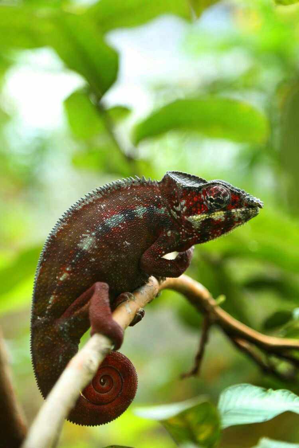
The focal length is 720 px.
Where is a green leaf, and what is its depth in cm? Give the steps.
Position in the image: (207, 120)
Opposite edges: (137, 124), (266, 120)
Span in the image = sqrt((266 - 137)**2 + (124 - 120)**2) = 129 px
Physical span ~ 11.5 cm
Distance = focal length * physical span / span in the image = 720 * 11.5 / 129 = 64.2 cm
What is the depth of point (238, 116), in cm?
63.4
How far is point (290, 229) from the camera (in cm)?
66.1
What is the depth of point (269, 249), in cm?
66.1
